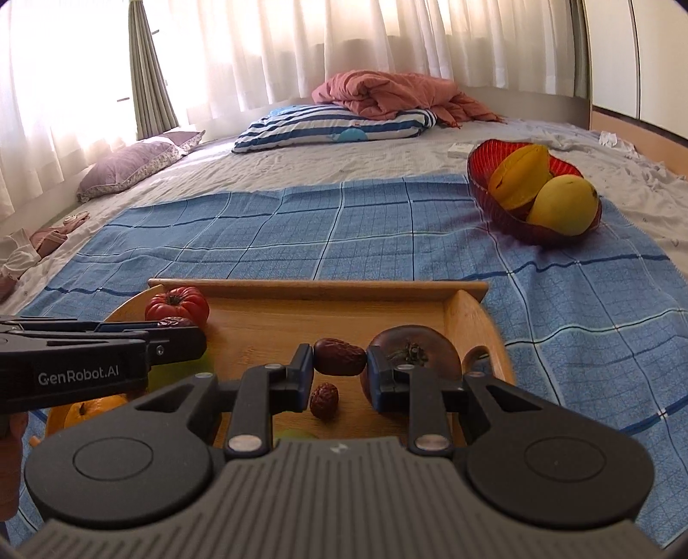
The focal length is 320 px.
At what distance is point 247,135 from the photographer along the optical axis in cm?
107.7

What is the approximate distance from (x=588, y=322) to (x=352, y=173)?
55.7 centimetres

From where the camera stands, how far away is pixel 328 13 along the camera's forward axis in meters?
1.119

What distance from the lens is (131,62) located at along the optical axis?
1.095 metres

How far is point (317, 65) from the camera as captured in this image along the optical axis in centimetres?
130.2

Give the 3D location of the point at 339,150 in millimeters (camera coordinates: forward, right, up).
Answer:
(878, 0, 354)

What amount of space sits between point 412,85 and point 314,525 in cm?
120.8

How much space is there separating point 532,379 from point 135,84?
6.018 ft

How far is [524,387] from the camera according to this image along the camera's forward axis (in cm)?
19.1

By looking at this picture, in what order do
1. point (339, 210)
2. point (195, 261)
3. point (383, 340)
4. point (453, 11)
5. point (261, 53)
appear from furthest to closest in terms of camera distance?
point (261, 53), point (453, 11), point (339, 210), point (195, 261), point (383, 340)

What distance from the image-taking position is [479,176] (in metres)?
0.417

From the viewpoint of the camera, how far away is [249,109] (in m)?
1.437

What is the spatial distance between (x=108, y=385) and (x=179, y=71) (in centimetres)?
183.5

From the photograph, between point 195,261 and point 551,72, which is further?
point 551,72

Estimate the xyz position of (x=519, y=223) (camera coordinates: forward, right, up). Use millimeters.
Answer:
(340, 216, 60)

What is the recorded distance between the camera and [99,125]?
1.091 metres

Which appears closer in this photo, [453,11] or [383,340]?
[383,340]
